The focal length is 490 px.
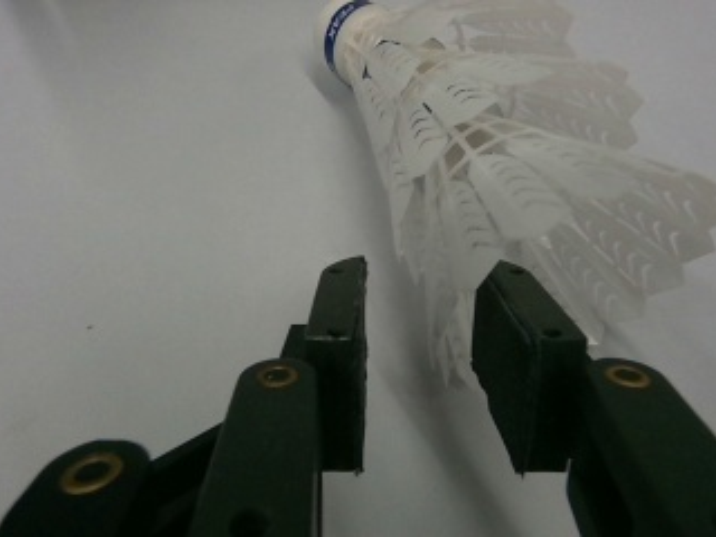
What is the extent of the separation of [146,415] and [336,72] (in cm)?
11.5

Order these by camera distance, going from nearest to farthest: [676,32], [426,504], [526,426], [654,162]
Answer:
1. [526,426]
2. [426,504]
3. [654,162]
4. [676,32]

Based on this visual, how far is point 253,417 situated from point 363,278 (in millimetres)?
38

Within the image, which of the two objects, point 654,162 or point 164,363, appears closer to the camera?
point 164,363

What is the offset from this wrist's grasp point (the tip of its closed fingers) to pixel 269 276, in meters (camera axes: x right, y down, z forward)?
(-0.038, -0.004, 0.024)

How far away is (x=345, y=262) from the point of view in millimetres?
97

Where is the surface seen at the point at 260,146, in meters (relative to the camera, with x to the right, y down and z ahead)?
(-0.031, -0.039, 0.158)

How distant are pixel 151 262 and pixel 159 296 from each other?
0.037 ft

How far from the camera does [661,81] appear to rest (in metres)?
0.172

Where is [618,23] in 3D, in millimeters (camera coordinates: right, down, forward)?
(104, -98, 188)

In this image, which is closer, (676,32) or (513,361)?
(513,361)

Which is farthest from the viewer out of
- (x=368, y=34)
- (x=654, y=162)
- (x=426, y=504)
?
(x=654, y=162)

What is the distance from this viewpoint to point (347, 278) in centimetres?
9.1

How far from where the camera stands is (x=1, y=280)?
136mm

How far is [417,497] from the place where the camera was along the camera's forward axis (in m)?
0.108

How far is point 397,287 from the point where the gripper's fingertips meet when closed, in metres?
0.021

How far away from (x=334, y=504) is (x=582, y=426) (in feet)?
0.205

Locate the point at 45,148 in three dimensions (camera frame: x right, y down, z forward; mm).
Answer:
(-99, -38, 158)

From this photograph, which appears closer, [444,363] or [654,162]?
[444,363]

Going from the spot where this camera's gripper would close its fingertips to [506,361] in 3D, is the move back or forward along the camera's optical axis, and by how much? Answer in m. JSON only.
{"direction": "back", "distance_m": 0.035}

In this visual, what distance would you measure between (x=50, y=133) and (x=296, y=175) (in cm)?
8.3

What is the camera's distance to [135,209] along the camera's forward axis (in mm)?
147

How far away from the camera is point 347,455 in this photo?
0.077 meters

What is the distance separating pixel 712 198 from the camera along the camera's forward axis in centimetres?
14.3

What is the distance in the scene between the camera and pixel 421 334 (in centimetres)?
12.5

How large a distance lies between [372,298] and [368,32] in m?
0.071

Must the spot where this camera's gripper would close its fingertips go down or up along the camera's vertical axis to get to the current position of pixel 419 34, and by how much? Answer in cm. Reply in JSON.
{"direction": "up", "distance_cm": 5.9}
